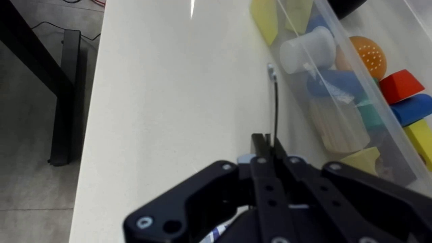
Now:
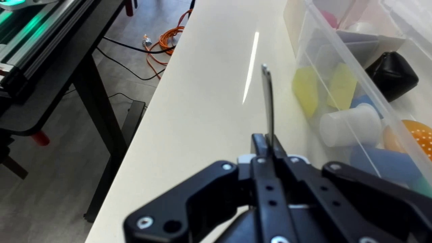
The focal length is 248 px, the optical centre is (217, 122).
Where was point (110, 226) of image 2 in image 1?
[94, 186]
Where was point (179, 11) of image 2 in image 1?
out of view
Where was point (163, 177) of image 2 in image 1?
[135, 128]
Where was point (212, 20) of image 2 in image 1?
out of view
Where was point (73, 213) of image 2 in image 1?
[34, 161]
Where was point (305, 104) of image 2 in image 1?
[265, 30]
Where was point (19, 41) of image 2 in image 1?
out of view
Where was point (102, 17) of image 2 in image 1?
out of view
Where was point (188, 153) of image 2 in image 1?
[155, 100]
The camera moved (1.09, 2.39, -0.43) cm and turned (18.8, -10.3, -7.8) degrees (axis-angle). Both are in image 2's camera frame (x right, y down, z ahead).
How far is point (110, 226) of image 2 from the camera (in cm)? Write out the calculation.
Match in image 1: (94, 186)
Lens distortion: small
Without the rotation = (94, 186) rotated by (-18.8, 10.3, 7.8) degrees = (120, 258)
Parallax in y = 258 - 226 = 32 px
Pixels from centre = 258 - 122 = 136 px
Depth = (focal length · move down - pixels from centre · move ahead) / parallax = (248 · 2.39 - 136 · (-0.43)) / 32 = (592.72 - (-58.48)) / 32 = 651.2 / 32 = 20.4 cm
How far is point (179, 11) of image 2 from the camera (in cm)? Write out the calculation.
Match in image 1: out of view, so can't triangulate
Depth by eye ≈ 184.9 cm
